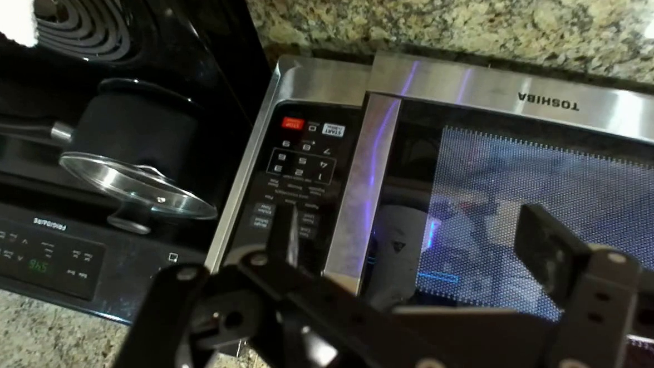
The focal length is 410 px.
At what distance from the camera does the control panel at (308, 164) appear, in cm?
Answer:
Maybe 37.0 centimeters.
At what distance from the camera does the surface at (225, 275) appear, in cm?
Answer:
Maybe 11.7 centimeters.
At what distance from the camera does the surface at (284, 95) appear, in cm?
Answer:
Maybe 39.6 centimeters.
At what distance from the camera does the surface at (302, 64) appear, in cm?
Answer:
Maybe 40.2 centimeters.
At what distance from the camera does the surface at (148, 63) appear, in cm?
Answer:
Maybe 42.8 centimeters.
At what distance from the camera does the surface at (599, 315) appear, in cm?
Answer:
Maybe 8.7 centimeters.
